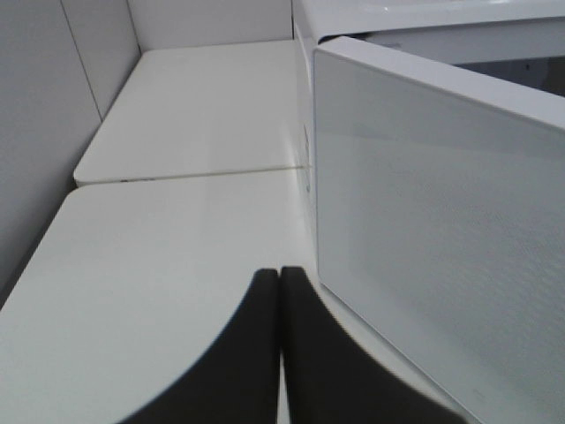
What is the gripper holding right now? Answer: Nothing that can be seen
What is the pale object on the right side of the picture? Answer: It is a flat, light grey panel that looks like an open cabinet door.
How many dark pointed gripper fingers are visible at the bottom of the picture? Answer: There are two dark pointed fingers.
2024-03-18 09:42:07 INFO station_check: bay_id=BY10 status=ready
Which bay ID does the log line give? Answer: BY10
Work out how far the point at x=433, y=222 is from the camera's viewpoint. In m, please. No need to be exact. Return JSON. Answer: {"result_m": 0.28}
